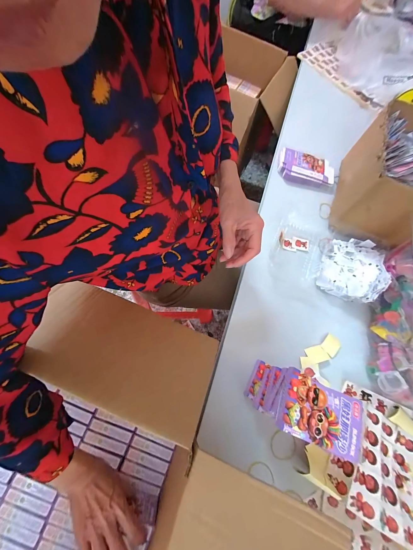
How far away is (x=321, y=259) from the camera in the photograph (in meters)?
0.478

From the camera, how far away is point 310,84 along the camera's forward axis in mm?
789

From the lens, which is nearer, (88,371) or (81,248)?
(81,248)

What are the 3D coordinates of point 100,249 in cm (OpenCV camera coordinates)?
(-11.5, -2.8, 22.4)

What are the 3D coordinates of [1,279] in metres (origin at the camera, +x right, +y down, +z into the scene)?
(-0.166, 0.004, 0.167)

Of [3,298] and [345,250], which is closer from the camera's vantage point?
[3,298]

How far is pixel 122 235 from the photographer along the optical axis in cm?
23.7

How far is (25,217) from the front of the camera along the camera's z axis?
158 mm

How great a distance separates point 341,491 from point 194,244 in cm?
45.4

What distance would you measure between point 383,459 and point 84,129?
1.933 feet

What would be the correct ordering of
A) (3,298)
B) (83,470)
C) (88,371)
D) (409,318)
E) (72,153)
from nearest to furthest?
1. (72,153)
2. (3,298)
3. (88,371)
4. (83,470)
5. (409,318)

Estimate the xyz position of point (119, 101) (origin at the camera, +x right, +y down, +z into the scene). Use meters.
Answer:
(-0.071, -0.142, 0.169)

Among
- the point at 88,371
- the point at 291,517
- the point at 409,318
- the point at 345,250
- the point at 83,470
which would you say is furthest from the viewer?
the point at 345,250

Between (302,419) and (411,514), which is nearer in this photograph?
(302,419)

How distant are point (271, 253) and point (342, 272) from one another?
0.158 meters

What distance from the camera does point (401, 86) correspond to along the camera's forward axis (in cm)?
64.1

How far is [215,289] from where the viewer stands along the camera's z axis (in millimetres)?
543

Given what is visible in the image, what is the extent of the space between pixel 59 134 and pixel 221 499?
15.46 inches

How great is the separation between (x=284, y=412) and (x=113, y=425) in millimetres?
378

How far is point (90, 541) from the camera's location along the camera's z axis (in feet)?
1.021

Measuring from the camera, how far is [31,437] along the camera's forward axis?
0.278m

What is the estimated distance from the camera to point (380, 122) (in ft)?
1.436

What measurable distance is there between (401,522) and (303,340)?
10.53 inches
